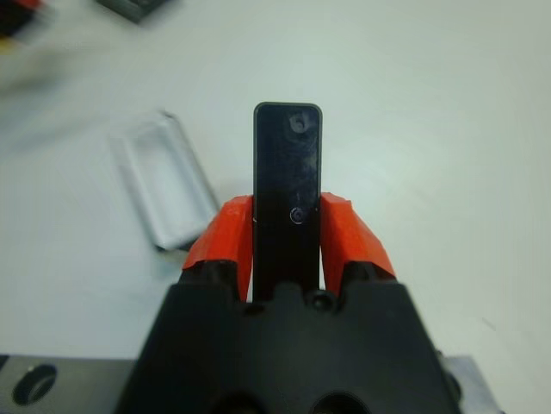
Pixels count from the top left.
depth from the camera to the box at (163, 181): 17.9 centimetres
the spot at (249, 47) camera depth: 24.1 centimetres
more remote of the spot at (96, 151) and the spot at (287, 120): the spot at (96, 151)
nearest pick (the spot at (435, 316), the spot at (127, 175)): the spot at (435, 316)
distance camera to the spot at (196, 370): 4.4 centimetres
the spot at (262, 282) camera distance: 11.4 centimetres
